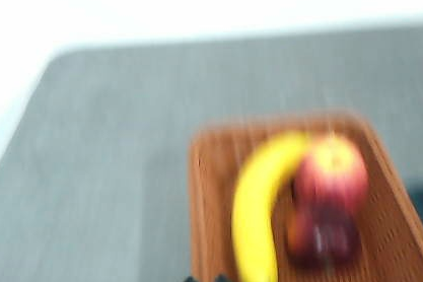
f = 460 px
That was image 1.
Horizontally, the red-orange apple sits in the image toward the right.
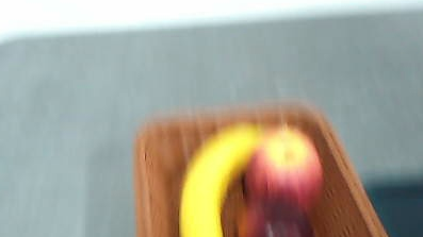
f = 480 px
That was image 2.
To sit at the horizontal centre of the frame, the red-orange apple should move left.
